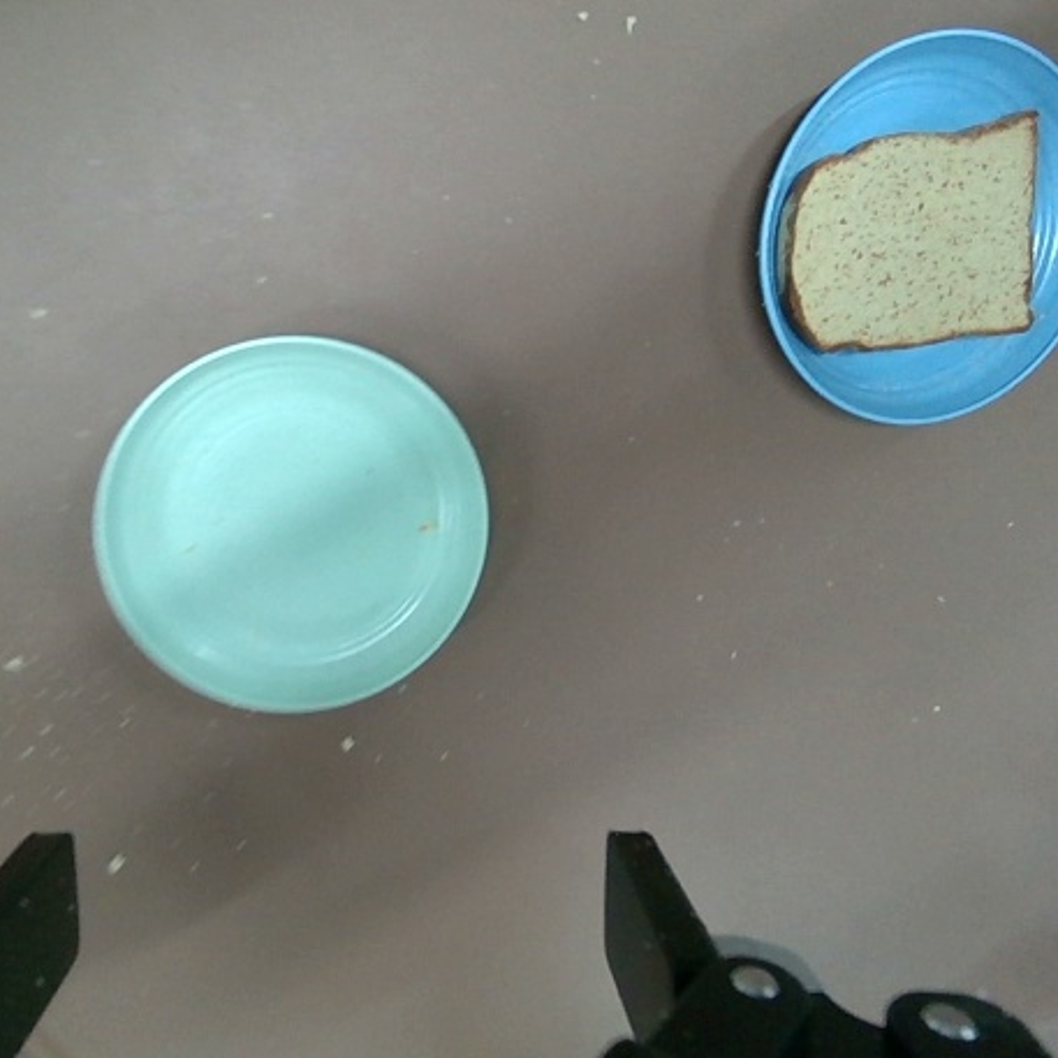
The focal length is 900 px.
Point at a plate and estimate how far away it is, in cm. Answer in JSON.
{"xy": [941, 79], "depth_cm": 45.8}
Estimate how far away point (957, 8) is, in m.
0.46
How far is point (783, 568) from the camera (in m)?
0.53
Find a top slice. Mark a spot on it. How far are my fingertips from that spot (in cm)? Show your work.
Where the fingertips would meet: pixel (344, 851), depth ≈ 16.4 cm
Top slice: pixel (906, 237), depth ≈ 45.7 cm
Ahead = object depth - fingertip depth = 45.7 - 16.4 = 29.3 cm
Right of the fingertips ≈ 27.0 cm
Down from the fingertips ≈ -20.3 cm
Distance = sqrt(ahead^2 + right^2 + down^2) = sqrt(29.3^2 + 27.0^2 + (-20.3)^2) = 44.7 cm
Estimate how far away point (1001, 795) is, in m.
0.59
